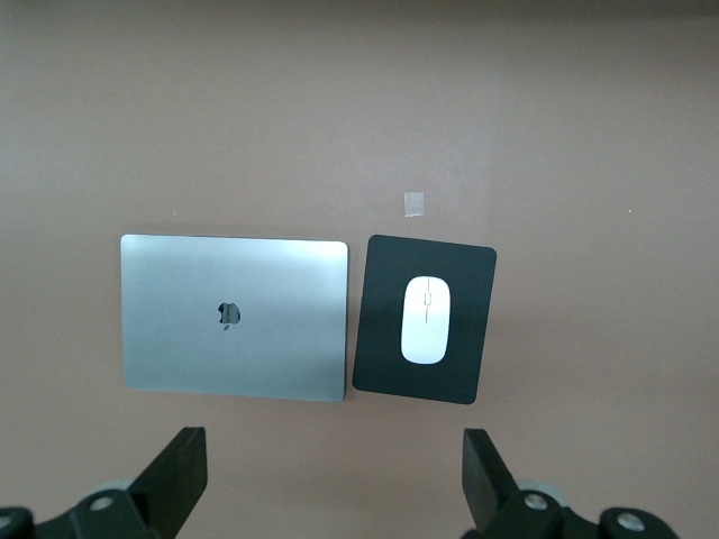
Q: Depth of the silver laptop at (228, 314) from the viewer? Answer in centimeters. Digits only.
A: 56.8
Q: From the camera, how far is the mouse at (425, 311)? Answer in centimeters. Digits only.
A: 55.9
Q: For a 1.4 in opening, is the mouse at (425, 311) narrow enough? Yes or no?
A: No.
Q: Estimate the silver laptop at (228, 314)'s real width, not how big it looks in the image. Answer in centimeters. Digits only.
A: 20.7
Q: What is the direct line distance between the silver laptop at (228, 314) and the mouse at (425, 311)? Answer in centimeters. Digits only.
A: 25.5
